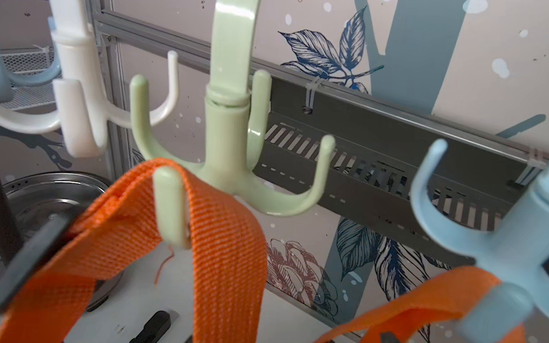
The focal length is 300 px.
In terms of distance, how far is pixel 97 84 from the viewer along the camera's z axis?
13.7cm

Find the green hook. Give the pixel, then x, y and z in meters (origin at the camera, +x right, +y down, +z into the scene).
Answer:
(233, 54), at (-0.013, -0.036, 0.099)

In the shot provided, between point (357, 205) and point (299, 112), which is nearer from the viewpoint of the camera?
point (357, 205)

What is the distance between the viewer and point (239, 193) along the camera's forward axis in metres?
0.123

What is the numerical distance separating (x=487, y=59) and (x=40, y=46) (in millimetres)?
712

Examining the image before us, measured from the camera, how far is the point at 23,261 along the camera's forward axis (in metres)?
0.081

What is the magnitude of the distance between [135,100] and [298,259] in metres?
0.545

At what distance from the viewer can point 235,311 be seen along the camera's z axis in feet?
0.269

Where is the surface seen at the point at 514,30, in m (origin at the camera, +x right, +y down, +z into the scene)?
(0.278, -0.152, 0.330)

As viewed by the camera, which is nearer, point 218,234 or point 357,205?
point 218,234

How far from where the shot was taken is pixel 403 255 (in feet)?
1.641

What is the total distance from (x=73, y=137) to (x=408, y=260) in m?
0.513

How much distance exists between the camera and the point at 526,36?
1.073ft

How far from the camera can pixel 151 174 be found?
85mm

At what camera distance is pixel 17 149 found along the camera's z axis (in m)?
0.584

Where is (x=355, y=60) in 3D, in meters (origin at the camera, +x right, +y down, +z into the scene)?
(0.119, -0.150, 0.431)

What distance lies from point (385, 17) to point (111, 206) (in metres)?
0.414

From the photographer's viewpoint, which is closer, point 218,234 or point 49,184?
point 218,234
